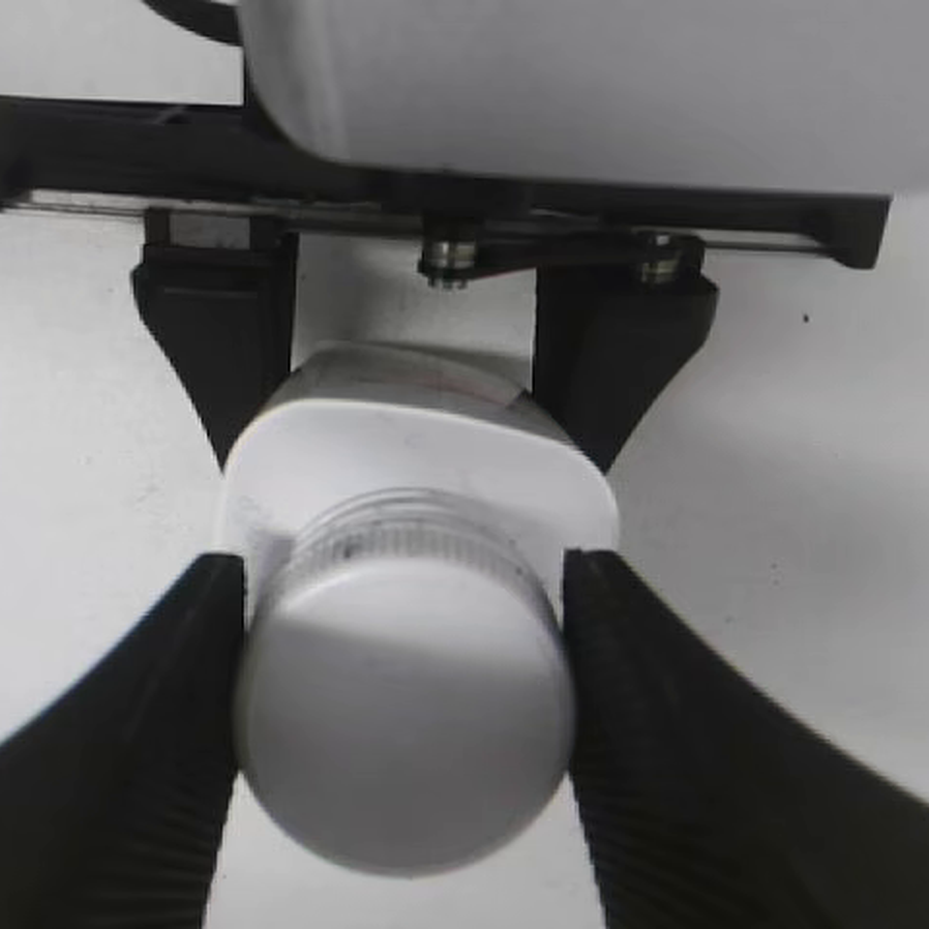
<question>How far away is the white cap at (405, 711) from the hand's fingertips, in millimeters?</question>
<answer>18 millimeters</answer>
